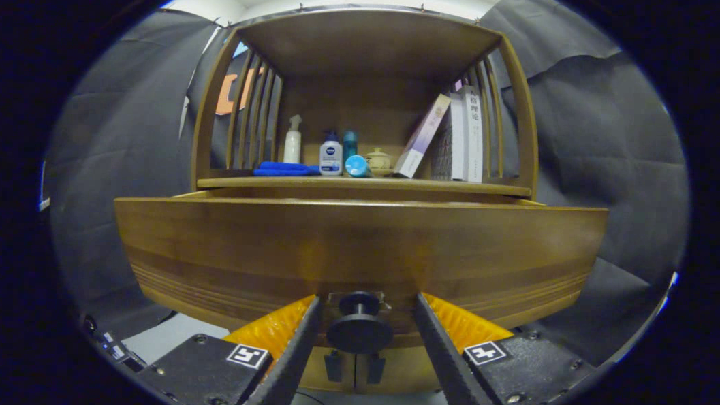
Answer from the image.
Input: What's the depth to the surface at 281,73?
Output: 54.8 cm.
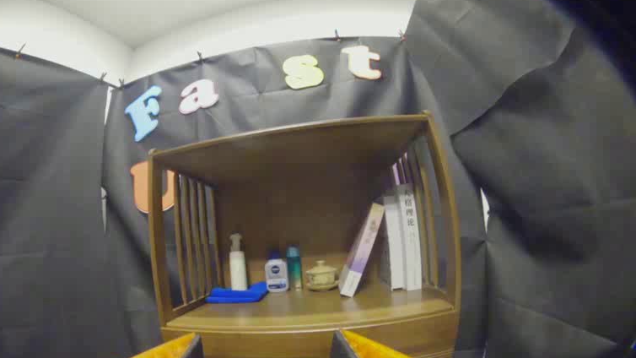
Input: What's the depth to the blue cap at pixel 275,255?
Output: 72.1 cm.
